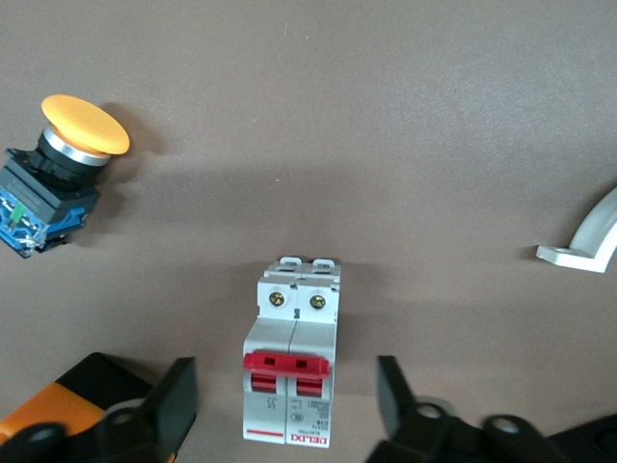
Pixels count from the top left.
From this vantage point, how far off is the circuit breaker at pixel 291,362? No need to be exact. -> About 14 cm.
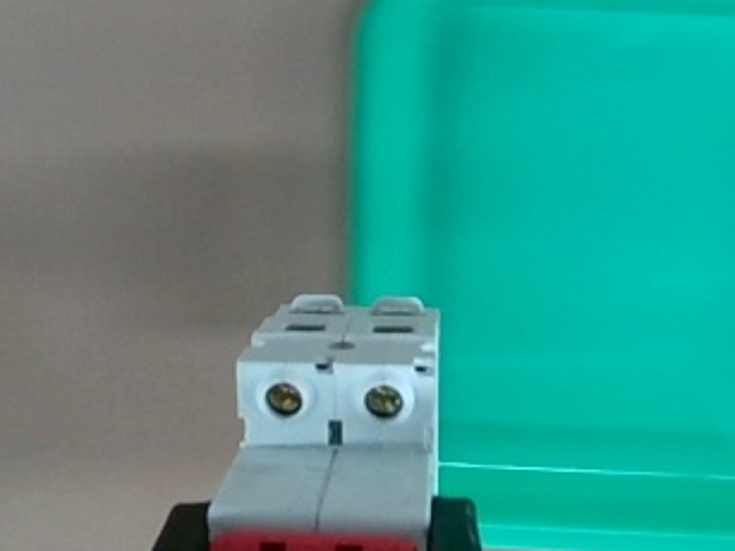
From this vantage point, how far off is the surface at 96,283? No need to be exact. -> About 42 cm.
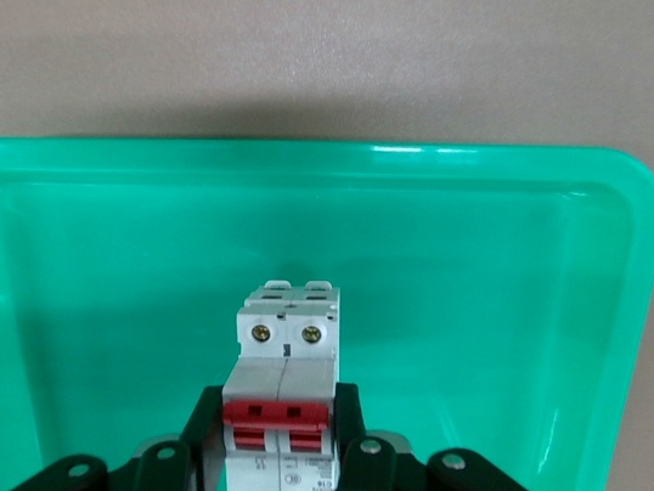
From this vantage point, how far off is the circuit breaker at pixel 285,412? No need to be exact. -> About 14 cm.
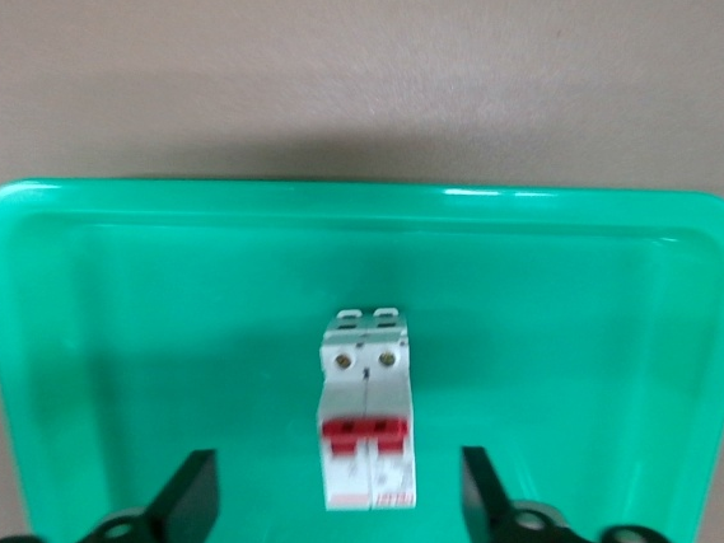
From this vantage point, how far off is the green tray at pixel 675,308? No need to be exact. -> About 22 cm.
